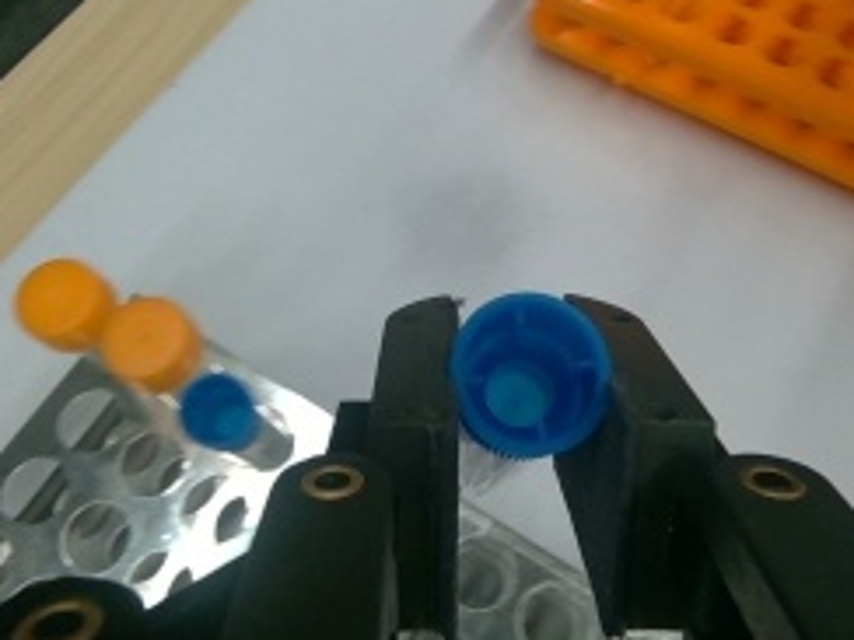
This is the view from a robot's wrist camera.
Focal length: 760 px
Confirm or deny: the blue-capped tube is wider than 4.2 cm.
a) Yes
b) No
b) No
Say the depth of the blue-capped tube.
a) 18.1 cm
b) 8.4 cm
b) 8.4 cm
